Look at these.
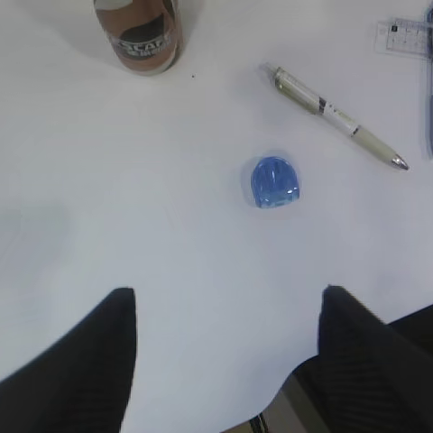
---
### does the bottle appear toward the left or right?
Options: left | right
left

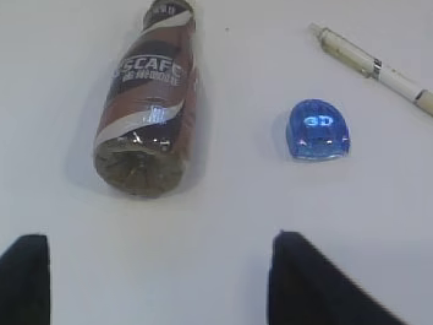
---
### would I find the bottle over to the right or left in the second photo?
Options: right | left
left

